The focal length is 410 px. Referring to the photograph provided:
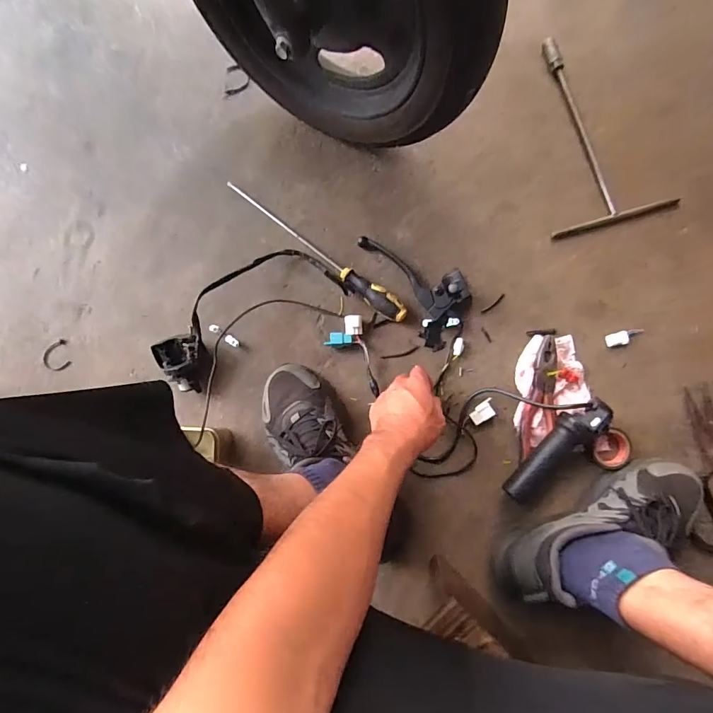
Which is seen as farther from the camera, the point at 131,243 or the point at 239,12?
the point at 131,243

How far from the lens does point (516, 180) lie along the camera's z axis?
24.62 inches

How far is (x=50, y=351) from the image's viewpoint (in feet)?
2.061

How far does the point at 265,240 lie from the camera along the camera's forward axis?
24.89 inches

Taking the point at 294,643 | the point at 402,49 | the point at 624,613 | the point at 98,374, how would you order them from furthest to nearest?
the point at 98,374, the point at 402,49, the point at 624,613, the point at 294,643

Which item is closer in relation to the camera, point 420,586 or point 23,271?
point 420,586

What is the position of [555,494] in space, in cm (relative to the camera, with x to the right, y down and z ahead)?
(27.1, 18.8, 55.6)

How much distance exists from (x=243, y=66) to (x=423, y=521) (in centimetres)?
69.0

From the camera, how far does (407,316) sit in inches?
23.70

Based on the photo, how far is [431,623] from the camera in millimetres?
458

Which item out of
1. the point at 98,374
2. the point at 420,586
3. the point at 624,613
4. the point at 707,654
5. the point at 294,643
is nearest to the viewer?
the point at 294,643

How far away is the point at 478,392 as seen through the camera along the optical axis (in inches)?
23.00

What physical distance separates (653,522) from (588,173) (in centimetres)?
49.5

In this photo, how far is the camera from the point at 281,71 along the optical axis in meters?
0.565

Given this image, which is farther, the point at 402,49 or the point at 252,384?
the point at 252,384

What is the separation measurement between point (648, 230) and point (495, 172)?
0.808 feet

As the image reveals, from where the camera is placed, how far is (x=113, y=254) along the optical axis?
648 mm

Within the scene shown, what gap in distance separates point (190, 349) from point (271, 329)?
11.7 cm

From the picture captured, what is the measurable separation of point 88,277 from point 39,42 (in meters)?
0.451

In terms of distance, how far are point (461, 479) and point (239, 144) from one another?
2.051ft

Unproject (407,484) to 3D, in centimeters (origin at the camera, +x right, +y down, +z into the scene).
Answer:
(7.4, 18.4, 58.7)

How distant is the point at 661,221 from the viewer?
0.621m

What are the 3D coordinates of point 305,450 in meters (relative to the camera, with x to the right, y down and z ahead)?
(-0.060, 0.110, 0.481)
